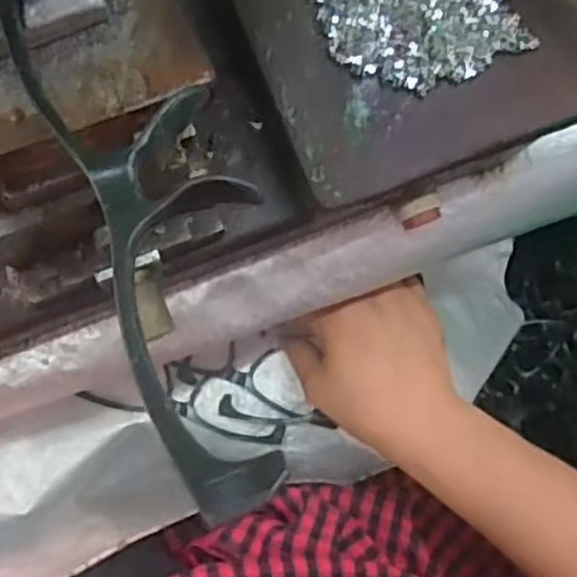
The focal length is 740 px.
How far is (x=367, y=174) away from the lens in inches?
12.33

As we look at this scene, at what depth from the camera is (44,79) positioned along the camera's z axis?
6.94 inches

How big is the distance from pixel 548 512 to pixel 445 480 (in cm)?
5.2

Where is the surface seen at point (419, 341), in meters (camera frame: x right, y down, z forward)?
(0.076, 0.031, 0.443)

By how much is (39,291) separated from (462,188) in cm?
22.5

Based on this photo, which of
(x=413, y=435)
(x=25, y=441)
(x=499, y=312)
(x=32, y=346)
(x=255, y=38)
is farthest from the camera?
(x=499, y=312)

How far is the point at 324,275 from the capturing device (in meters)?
0.392

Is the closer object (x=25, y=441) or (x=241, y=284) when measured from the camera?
(x=241, y=284)

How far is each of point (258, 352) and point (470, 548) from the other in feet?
0.607

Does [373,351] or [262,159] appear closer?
[262,159]

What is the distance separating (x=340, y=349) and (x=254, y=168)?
0.141 meters

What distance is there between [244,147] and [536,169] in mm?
176

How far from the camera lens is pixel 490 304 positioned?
2.349ft

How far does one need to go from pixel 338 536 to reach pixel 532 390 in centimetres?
86.1

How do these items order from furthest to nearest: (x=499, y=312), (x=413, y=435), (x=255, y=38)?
(x=499, y=312) → (x=413, y=435) → (x=255, y=38)

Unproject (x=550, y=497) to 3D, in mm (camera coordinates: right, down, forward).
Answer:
(133, 106, 391)

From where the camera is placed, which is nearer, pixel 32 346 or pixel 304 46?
pixel 304 46

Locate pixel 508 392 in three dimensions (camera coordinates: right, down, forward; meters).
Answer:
(0.323, 0.153, 1.128)

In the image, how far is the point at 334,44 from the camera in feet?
1.074

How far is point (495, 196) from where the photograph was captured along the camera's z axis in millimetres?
414

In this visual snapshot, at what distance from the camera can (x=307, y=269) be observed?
0.387 m

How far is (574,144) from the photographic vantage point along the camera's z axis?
41.7 cm

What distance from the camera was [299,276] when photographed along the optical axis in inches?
15.24
